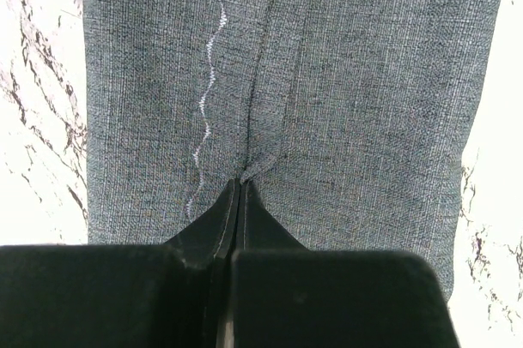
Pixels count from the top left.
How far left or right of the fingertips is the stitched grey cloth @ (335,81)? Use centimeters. 4.0 centimeters to the right
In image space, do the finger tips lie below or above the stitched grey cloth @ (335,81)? below
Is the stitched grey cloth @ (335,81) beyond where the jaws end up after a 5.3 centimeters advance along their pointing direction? no
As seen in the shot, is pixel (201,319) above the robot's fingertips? no
